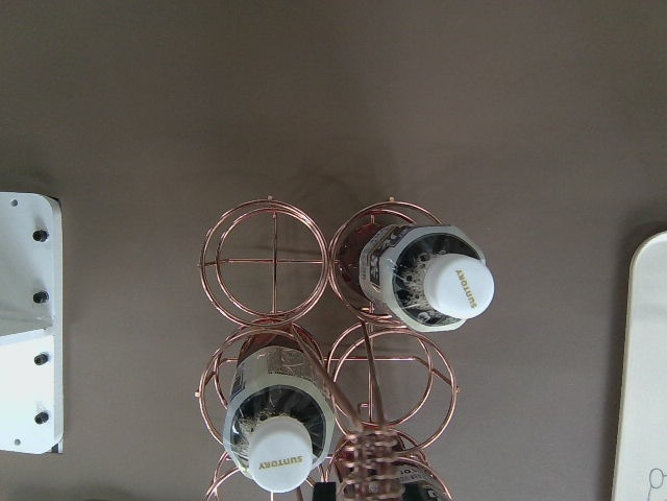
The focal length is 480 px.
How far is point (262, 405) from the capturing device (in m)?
0.259

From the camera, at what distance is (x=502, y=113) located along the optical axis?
425 millimetres

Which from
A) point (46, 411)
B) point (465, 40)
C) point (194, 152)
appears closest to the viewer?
point (465, 40)

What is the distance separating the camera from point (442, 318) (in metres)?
0.252

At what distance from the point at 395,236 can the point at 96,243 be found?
0.325 meters

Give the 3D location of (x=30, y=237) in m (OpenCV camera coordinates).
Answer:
(-0.294, -0.015, 0.469)

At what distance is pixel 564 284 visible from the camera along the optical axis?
43.2 cm

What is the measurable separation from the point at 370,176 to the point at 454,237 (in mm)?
192

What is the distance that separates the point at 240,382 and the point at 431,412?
0.756ft

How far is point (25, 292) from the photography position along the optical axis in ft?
1.556

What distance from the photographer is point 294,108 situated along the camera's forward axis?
44.2 cm

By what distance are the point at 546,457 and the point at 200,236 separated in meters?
0.383

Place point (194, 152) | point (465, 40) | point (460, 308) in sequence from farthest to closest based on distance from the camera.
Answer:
point (194, 152)
point (465, 40)
point (460, 308)

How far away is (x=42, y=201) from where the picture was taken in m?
0.465

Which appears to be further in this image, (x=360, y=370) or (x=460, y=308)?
(x=360, y=370)

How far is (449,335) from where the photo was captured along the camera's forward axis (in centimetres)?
44.6

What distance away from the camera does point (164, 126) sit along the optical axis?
455 mm

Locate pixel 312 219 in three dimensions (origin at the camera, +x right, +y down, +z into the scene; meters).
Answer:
(-0.020, -0.031, 0.449)

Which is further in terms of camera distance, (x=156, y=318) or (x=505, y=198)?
(x=156, y=318)

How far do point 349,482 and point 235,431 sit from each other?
0.466 ft

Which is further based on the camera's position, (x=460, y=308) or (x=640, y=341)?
(x=640, y=341)

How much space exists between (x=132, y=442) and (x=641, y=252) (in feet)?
1.666

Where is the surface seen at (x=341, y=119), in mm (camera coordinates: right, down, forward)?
(7, -121, 439)
